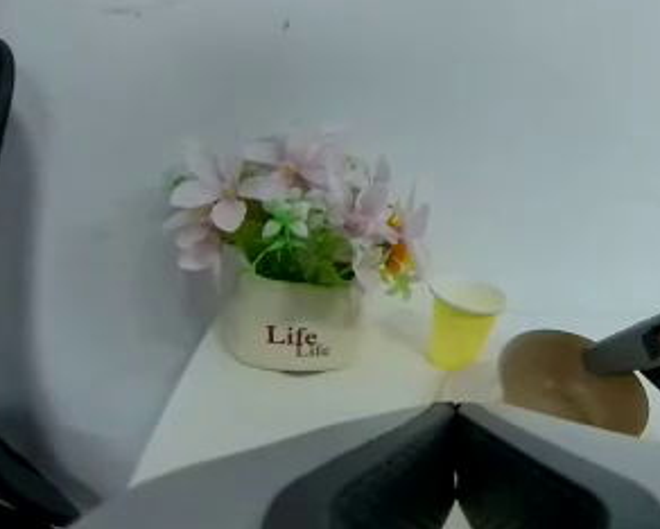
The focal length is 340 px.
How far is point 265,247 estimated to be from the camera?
25.6cm

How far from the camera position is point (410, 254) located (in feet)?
0.729

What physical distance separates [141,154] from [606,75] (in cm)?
52.4

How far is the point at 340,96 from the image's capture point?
12.47 inches

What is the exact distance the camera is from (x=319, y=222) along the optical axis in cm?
22.6

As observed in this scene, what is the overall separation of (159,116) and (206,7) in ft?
0.368

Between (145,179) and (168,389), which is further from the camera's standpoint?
(168,389)

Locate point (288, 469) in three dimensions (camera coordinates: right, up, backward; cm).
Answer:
(-1.2, -4.7, -7.7)

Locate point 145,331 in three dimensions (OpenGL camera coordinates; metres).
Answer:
(-0.221, -0.079, -0.414)

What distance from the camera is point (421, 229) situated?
0.208 m

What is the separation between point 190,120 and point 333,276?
0.216m

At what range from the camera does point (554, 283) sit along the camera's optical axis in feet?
1.267

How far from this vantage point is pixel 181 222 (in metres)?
0.256

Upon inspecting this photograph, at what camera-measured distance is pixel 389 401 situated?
266 millimetres

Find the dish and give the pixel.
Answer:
(570, 374)

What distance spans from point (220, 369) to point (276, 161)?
173 mm

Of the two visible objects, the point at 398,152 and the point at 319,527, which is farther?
the point at 398,152

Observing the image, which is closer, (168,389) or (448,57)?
(448,57)
